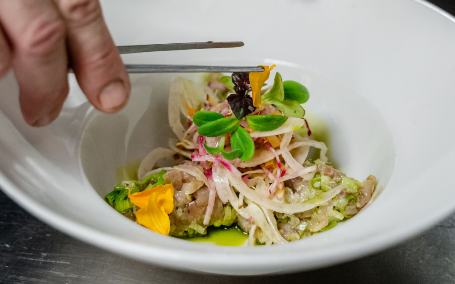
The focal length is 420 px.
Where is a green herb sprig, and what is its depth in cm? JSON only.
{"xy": [236, 132], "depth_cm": 18.4}
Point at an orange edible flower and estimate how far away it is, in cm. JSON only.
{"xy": [155, 208], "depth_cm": 17.5}
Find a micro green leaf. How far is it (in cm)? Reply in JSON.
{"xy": [219, 127], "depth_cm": 18.1}
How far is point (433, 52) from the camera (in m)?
0.197
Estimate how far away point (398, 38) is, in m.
0.213
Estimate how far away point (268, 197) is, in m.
0.188
